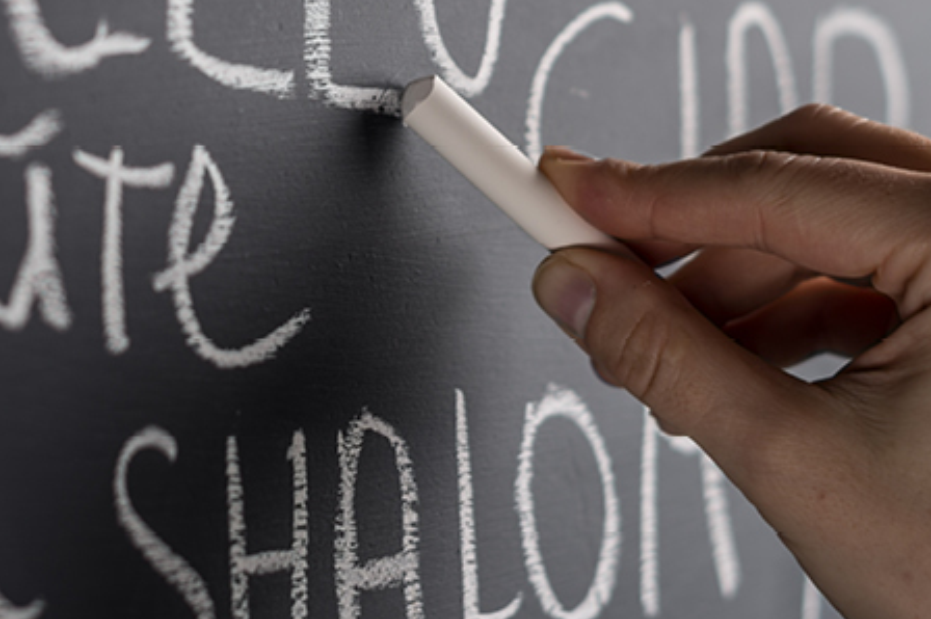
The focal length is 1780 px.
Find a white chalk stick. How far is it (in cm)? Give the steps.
Pixel: (495, 167)
Edges: (402, 90), (622, 252)
Size in the image = √((622 - 402)² + (252 - 90)²) = 273 px
Actual size ≈ 4.7 cm
Depth = focal length × actual size / size in the image = 1780 × 4.7 / 273 = 30.6 cm
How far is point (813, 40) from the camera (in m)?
0.383
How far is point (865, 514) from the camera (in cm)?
29.6
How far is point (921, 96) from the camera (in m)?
0.401
